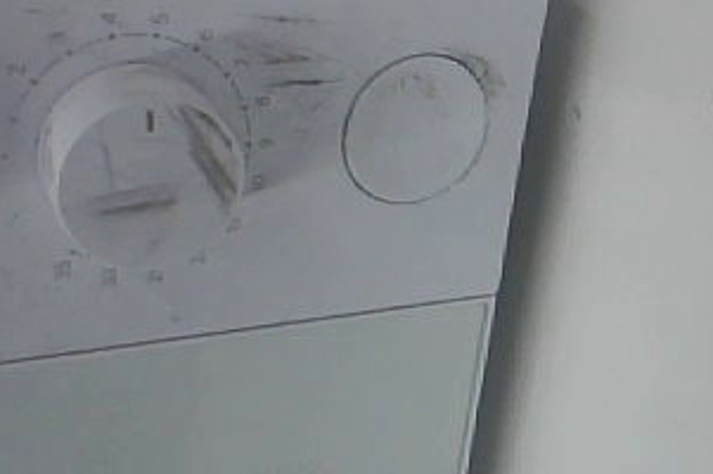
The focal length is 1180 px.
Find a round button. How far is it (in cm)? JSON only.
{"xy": [413, 126], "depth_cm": 25.8}
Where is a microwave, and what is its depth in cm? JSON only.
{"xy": [93, 418], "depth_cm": 26.3}
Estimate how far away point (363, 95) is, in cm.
24.9
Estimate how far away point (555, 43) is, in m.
0.29
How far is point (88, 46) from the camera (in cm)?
22.2
